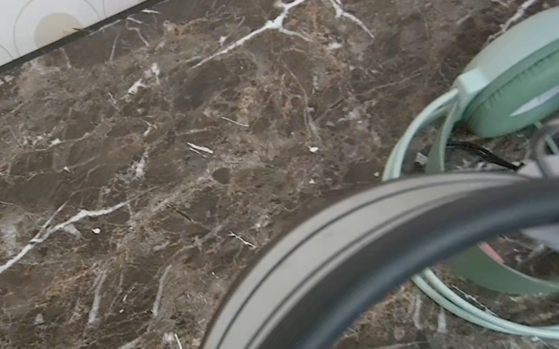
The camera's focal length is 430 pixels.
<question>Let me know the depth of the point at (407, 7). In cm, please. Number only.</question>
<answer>49</answer>
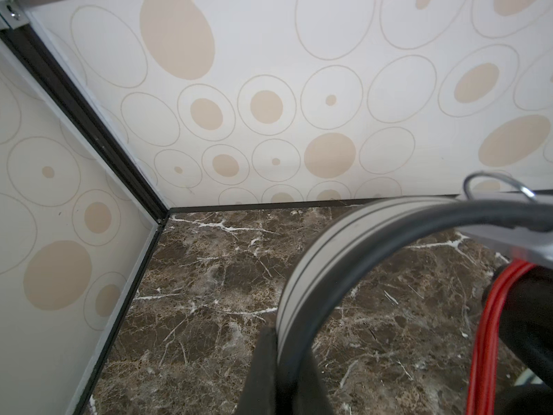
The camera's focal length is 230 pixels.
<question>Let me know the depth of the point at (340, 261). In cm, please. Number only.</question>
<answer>6</answer>
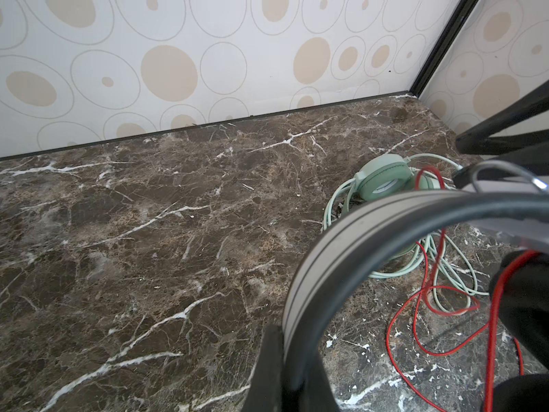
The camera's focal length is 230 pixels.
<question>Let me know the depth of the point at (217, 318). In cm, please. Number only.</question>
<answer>34</answer>
